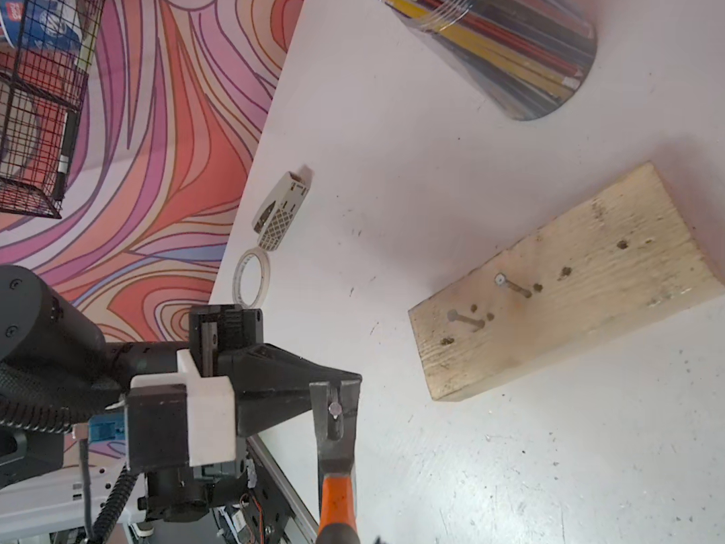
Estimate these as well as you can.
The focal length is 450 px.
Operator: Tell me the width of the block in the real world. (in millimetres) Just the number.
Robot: 85
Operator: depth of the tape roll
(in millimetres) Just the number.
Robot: 679
